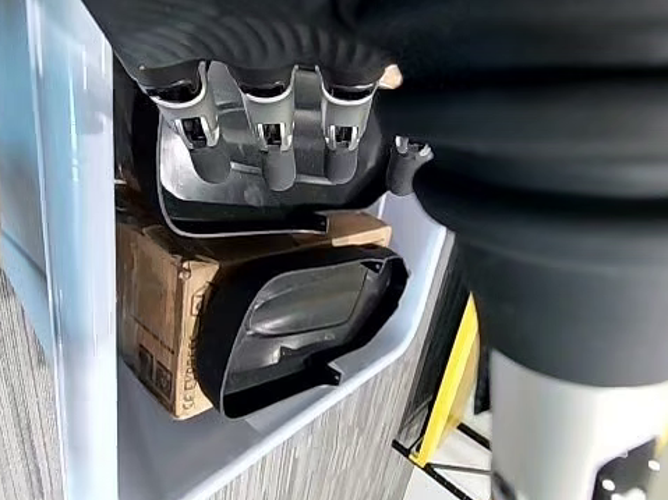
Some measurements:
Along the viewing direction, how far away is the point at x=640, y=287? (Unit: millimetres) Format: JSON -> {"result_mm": 53}
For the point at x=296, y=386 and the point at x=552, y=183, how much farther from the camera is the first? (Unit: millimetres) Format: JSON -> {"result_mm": 351}
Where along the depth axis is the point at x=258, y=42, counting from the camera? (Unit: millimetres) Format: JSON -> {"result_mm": 91}
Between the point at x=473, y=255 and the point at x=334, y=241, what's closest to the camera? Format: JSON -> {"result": "point at x=473, y=255"}
